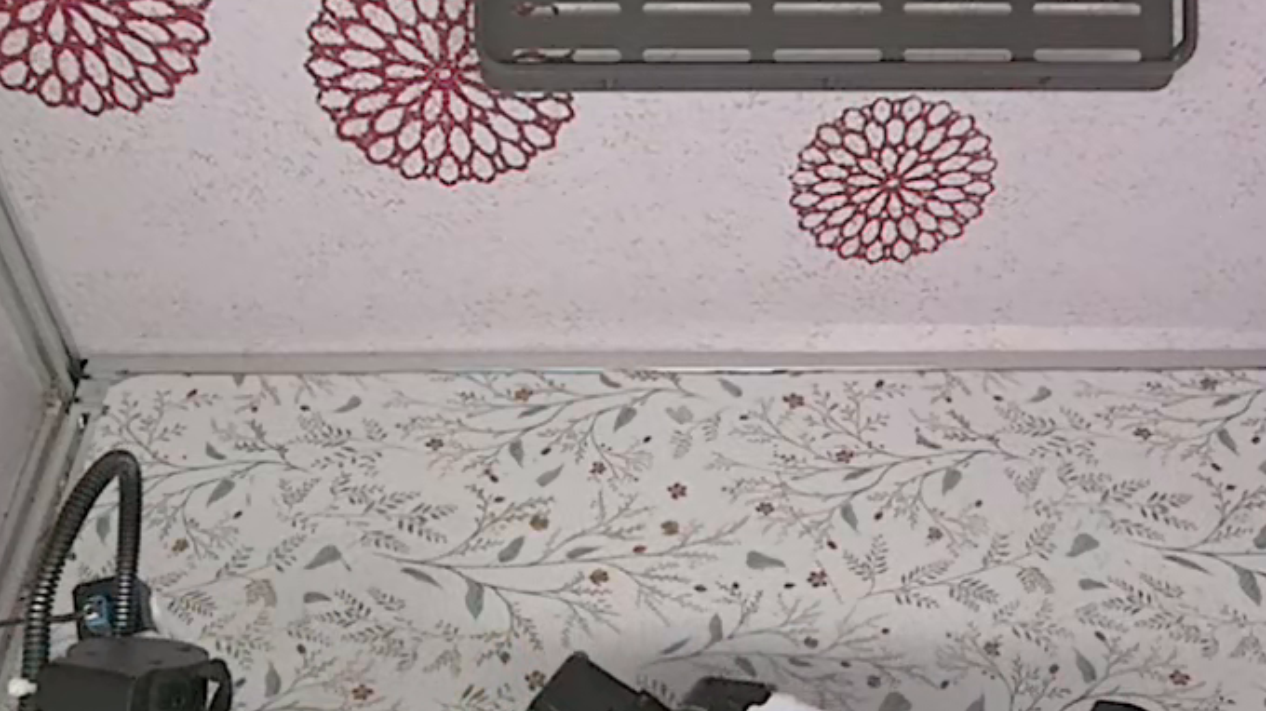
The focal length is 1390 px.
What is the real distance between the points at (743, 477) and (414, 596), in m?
0.289
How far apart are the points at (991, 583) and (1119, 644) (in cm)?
10.6
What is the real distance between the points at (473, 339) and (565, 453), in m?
0.169
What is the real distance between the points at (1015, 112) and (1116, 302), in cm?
23.8
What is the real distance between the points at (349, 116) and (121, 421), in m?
0.338
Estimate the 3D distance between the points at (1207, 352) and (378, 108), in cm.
76.6
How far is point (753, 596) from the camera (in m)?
1.075
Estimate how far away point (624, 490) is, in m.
1.151
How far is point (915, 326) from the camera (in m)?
1.267
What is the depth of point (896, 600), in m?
1.077
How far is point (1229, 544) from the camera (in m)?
1.113
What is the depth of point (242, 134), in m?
1.100
